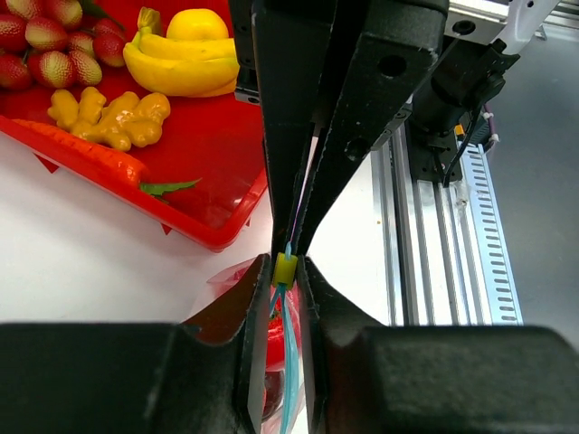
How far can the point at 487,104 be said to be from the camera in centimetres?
54.4

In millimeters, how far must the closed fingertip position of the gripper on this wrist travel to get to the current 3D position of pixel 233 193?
271

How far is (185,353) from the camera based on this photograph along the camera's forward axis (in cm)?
3.7

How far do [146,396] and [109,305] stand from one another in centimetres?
35.8

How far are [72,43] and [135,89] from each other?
0.08 m

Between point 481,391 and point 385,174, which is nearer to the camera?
point 481,391

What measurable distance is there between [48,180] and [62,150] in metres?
0.09

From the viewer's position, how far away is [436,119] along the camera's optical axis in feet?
1.51

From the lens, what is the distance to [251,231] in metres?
0.40

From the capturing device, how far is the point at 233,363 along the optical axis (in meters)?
0.05

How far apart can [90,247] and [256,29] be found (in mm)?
341

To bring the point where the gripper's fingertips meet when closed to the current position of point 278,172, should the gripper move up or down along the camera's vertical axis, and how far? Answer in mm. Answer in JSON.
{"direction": "up", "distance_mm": 38}

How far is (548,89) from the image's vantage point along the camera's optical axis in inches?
23.05

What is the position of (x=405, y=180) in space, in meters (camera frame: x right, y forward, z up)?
(0.150, 0.459, 0.052)

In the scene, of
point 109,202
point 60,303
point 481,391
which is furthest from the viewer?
point 109,202

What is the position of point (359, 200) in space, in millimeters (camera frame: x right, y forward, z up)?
(85, 437, 25)

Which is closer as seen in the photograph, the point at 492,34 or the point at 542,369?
the point at 542,369

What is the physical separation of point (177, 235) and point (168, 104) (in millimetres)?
161

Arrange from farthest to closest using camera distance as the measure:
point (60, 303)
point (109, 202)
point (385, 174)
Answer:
point (385, 174)
point (109, 202)
point (60, 303)

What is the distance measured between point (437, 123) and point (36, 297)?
501 mm

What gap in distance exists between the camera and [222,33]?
1.415 feet

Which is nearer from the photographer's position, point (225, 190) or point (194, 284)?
point (194, 284)

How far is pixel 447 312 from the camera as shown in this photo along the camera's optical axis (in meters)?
0.39

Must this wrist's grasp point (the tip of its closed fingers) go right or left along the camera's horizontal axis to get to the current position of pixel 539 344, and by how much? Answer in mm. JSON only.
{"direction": "right", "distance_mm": 25}

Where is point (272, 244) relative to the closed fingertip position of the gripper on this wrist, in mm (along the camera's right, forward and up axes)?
(-6, 6, 9)

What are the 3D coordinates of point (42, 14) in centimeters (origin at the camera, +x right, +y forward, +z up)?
(-28.2, 39.8, 23.4)

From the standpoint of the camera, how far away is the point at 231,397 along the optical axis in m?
0.06
